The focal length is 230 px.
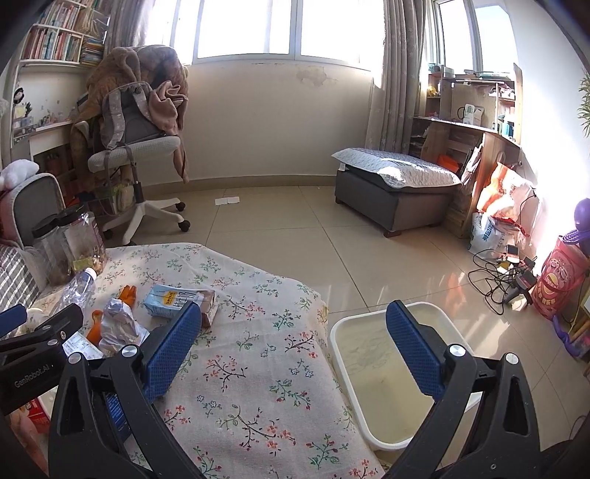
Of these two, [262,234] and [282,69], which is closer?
[262,234]

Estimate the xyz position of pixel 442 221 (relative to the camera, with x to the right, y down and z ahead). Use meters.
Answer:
(0.967, -0.123, 1.270)

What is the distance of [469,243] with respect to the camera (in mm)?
1092

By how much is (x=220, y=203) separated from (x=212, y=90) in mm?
893

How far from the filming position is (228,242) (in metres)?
1.034

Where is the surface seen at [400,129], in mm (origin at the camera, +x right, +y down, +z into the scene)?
(801, -848, 1454)

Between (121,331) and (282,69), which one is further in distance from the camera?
(282,69)

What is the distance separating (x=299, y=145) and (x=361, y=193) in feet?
2.468

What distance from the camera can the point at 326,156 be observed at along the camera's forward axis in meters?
1.769

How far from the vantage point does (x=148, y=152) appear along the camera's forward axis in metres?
0.787

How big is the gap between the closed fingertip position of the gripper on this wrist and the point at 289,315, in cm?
21.1

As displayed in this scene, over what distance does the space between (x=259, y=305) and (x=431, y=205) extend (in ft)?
3.868

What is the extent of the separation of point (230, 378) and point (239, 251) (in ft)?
2.511

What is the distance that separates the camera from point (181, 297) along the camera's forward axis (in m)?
0.311

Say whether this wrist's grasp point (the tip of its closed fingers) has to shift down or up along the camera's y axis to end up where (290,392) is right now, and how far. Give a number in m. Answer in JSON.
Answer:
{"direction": "down", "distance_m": 0.138}

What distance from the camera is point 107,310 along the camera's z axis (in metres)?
0.226

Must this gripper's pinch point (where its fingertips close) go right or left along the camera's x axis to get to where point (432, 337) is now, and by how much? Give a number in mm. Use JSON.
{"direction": "right", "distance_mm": 55}

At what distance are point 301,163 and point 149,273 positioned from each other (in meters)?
1.582

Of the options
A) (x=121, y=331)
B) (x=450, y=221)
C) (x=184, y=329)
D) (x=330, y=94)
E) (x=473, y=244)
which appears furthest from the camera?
(x=330, y=94)

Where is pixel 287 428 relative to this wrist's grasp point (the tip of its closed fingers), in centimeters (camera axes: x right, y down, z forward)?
(-0.9, 16.2, 5.0)

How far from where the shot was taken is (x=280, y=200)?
152.9 centimetres

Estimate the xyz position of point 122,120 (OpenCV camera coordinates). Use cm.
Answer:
(-82.5, -57.8, 73.9)

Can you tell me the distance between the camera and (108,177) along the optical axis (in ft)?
2.227

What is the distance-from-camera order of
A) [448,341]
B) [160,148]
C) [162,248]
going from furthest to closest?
[160,148] > [162,248] > [448,341]

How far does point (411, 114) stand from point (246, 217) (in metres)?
1.460

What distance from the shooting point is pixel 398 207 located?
101.5 centimetres

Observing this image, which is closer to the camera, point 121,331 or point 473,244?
point 121,331
